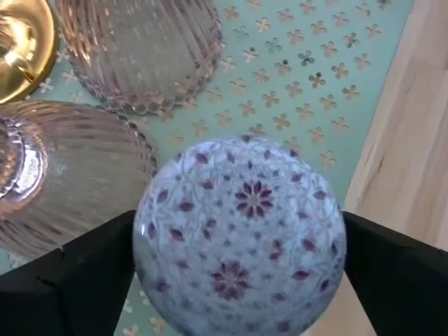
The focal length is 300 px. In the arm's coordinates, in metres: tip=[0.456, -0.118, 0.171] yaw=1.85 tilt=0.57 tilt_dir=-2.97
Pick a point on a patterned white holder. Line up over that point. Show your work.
Patterned white holder: at (239, 236)
Spot straight below the gripper: (239, 223)
Error right in the image ≈ -0.005 m
Error up in the image ≈ -0.005 m
Image right, in the arm's axes = (cos(yaw), sin(yaw)) = (cos(1.85), sin(1.85)) = (-0.276, 0.961)
Image up, in the arm's axes = (-sin(yaw), cos(yaw)) = (-0.961, -0.276)
Move = error right × image right + error up × image up = -0.005 × (-0.276, 0.961) + (-0.005) × (-0.961, -0.276) = (0.006, -0.003) m
New position = tip + move = (0.456, -0.118) + (0.006, -0.003) = (0.462, -0.121) m
Length of the move = √(0.006² + (-0.003)²) = 0.007 m
Lined up already (within 0.02 m)? 0.007 < 0.02, so yes
